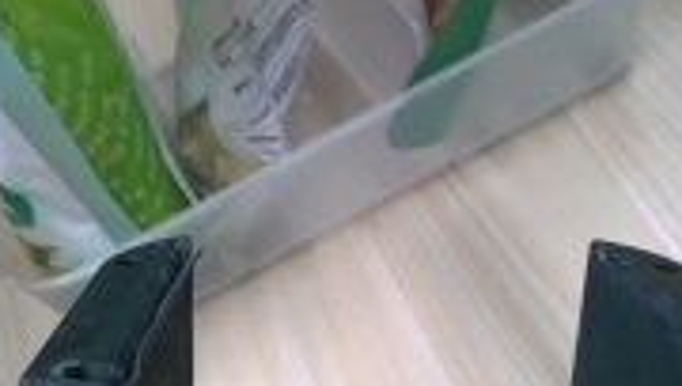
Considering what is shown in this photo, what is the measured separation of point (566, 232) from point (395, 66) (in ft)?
0.333

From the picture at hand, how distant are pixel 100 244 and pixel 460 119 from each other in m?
0.117

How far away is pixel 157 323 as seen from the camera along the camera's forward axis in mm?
81

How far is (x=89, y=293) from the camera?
8.6 cm

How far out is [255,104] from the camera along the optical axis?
243mm

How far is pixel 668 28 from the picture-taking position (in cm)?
30.1

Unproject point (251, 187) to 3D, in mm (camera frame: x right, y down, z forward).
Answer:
(-26, -2, 237)

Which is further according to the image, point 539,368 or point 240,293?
point 240,293

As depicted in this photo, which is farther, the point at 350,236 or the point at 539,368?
the point at 350,236

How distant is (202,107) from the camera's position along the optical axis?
0.839 feet

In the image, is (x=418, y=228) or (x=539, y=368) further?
(x=418, y=228)

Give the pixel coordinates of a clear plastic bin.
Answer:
(339, 191)

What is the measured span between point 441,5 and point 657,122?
0.291ft

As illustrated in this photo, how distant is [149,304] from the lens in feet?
0.273

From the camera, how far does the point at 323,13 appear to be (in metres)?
0.353

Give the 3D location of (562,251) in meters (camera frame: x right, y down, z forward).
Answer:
(0.068, 0.018, 0.256)

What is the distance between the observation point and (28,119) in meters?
0.197

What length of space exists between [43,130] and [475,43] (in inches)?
4.76
